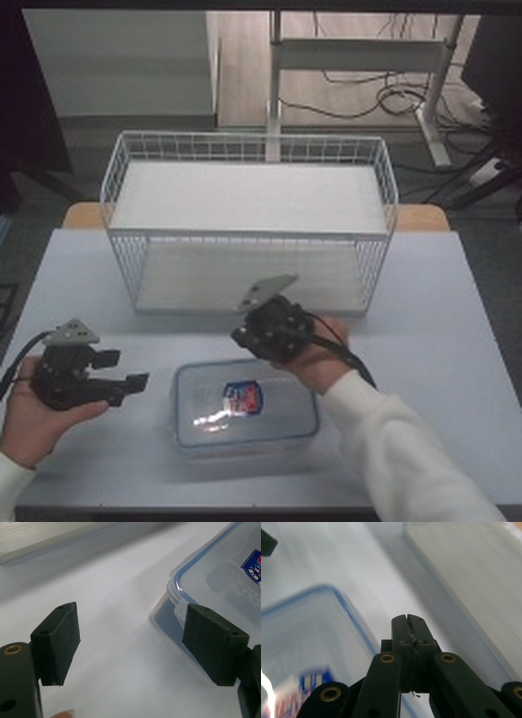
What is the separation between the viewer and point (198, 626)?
0.096 metres

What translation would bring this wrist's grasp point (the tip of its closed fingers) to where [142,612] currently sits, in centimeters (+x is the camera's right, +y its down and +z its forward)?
(1.5, -0.4, 9.8)

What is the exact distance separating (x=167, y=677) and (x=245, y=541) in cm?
16.2

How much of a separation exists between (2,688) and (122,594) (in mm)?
169

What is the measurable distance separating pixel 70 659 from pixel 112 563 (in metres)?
0.164

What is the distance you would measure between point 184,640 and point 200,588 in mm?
57

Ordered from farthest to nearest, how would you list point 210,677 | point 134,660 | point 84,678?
1. point 134,660
2. point 84,678
3. point 210,677

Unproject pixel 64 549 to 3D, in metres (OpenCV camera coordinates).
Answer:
(-0.083, -0.088, 0.215)

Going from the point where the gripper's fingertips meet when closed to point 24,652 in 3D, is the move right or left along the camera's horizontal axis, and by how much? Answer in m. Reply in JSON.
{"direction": "left", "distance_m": 0.041}

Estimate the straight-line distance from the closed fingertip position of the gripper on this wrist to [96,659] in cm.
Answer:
8.0

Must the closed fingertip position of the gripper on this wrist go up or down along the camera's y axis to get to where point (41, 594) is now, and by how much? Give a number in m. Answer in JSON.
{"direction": "up", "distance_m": 0.022}

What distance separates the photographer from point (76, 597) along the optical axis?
0.628ft

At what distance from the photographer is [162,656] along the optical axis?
0.189 m

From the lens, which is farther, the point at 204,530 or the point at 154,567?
the point at 204,530

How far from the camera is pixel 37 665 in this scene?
75 millimetres

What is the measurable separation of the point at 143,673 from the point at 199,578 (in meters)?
0.101

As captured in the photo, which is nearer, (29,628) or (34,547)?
(29,628)

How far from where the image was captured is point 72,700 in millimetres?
148

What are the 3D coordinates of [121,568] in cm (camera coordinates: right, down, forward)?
(-1.1, -6.5, 22.7)

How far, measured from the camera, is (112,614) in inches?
7.64

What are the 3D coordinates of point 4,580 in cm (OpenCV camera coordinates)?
(-13.3, -4.2, 17.7)

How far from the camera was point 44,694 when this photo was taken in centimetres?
14.4

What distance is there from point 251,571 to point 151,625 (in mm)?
107

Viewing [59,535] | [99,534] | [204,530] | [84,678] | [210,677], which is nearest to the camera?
[210,677]

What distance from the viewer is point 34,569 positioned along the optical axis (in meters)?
0.192

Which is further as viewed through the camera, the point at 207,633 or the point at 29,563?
the point at 29,563

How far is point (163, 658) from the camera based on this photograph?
7.40 inches
